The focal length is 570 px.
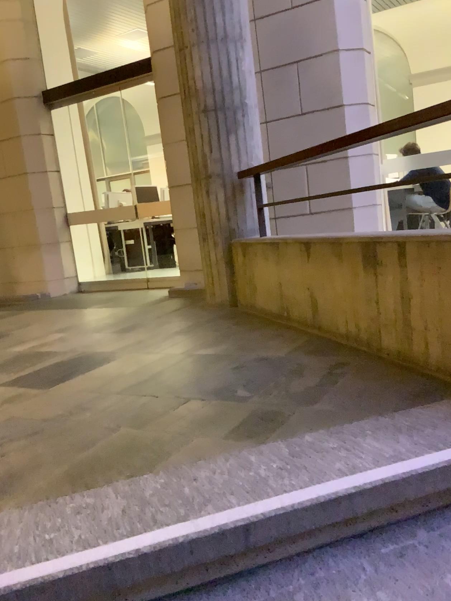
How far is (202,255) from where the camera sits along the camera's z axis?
14.1 ft

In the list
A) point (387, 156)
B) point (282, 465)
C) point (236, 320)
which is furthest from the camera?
point (387, 156)

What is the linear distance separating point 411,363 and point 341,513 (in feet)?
3.31

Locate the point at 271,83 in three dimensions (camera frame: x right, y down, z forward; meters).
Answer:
(0.37, -1.73, 4.58)

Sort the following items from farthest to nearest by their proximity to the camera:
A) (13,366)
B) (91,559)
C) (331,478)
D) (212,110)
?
(212,110)
(13,366)
(331,478)
(91,559)

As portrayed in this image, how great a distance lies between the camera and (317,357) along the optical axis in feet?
8.32

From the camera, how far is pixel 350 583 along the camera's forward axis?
125 centimetres

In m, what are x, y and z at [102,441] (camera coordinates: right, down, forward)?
(-0.39, 0.45, 1.83)

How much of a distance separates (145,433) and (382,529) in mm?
791

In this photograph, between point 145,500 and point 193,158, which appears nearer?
point 145,500

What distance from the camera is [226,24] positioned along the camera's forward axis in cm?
379

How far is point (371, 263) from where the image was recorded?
2.41 meters

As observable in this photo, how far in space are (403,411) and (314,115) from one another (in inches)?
127

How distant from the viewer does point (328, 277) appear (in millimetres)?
2795

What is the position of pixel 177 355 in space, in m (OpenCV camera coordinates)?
(-0.24, 0.27, 2.87)

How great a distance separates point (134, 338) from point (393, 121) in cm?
191

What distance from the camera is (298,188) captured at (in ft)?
14.6

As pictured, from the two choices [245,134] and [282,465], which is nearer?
[282,465]

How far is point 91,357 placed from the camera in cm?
302

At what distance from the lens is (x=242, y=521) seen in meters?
1.29

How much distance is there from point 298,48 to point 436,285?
9.98 feet

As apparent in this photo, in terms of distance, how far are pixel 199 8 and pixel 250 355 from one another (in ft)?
8.13

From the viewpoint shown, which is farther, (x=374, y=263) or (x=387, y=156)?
(x=387, y=156)
